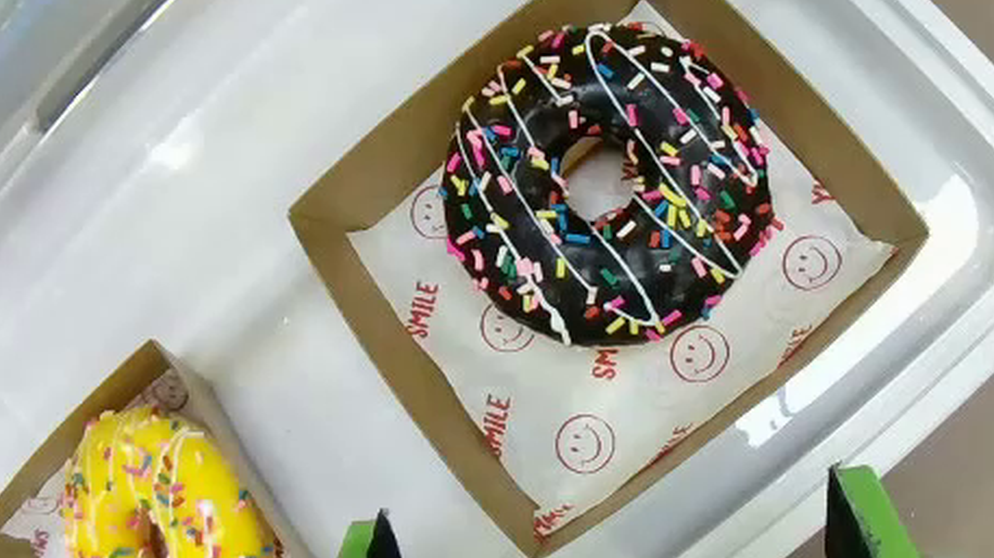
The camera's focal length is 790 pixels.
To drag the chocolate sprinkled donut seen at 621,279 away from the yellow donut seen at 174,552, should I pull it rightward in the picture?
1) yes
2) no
1) yes
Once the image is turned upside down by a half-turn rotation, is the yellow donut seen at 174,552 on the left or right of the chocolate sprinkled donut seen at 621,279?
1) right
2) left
1) right
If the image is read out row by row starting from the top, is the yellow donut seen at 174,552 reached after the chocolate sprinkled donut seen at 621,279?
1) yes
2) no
1) yes
